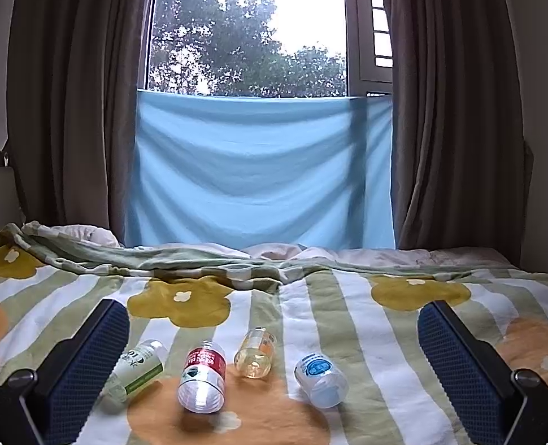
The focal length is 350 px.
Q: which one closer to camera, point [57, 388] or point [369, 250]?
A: point [57, 388]
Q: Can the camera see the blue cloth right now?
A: yep
